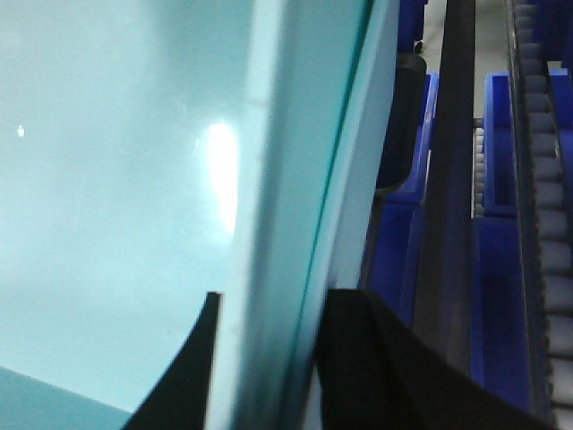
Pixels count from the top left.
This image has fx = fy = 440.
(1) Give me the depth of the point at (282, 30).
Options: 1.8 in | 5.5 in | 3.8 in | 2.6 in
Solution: 2.6 in
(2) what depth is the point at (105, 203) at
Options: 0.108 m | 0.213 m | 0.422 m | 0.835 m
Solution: 0.213 m
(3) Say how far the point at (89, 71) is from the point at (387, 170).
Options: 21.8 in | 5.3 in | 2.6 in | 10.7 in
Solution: 10.7 in
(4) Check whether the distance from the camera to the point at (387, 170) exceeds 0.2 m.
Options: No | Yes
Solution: Yes
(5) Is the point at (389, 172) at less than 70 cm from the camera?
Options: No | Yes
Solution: Yes
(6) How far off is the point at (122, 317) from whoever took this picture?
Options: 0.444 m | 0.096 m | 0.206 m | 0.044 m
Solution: 0.206 m
